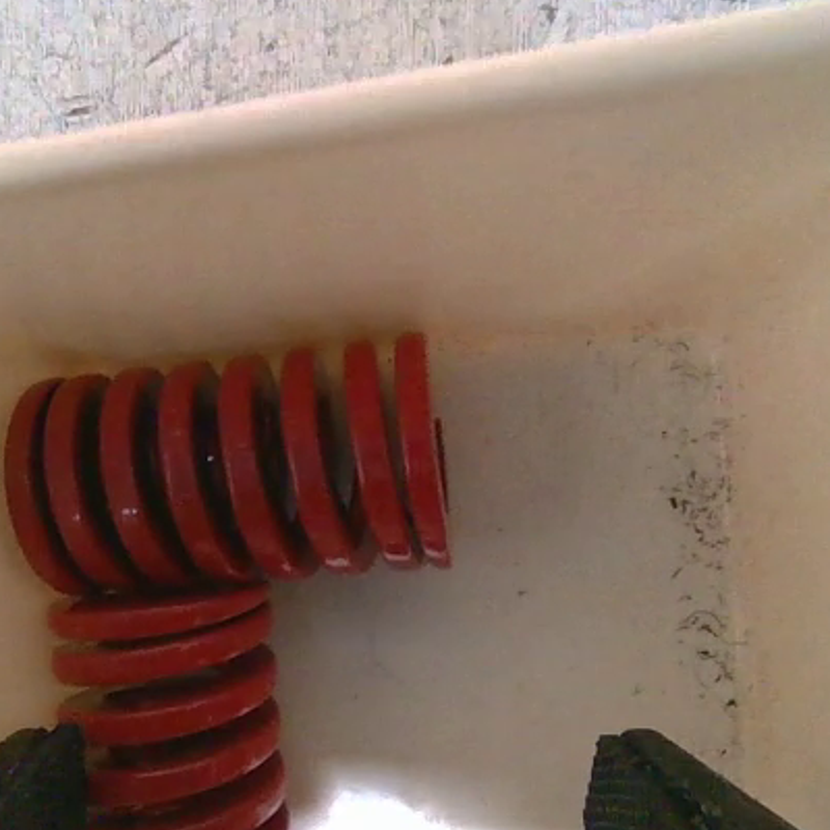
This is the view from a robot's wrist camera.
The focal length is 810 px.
The red spring located at x=152, y=482: how do the jaws need to move on all three axes to get there? A rough figure will do. 2 cm left, then 3 cm up, then 2 cm forward
